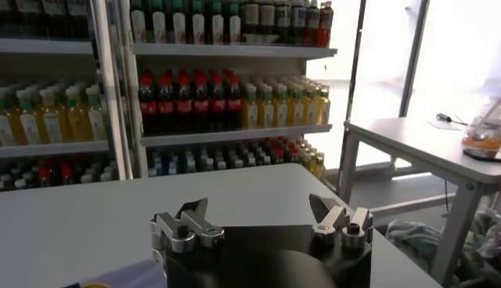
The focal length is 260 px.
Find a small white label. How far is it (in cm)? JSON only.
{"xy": [28, 121], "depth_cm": 92.2}
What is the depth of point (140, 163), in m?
1.08
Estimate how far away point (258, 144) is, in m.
1.41
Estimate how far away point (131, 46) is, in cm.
93.2
